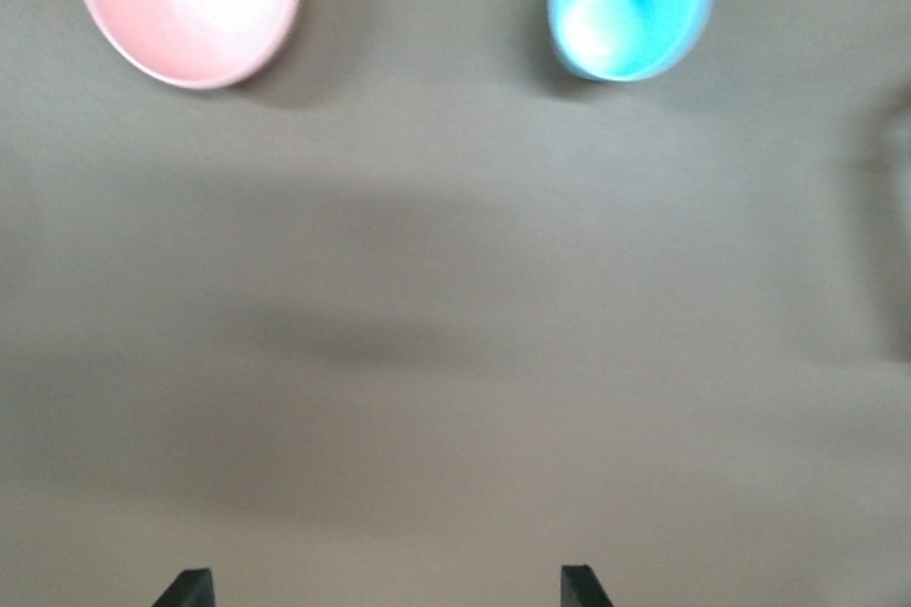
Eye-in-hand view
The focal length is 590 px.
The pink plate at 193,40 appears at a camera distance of 396 mm.
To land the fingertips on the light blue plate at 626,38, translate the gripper 138 mm to the right, 238 mm up and 233 mm forward.
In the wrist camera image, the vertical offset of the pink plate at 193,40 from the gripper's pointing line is 249 mm up.
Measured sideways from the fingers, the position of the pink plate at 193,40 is 147 mm to the left.
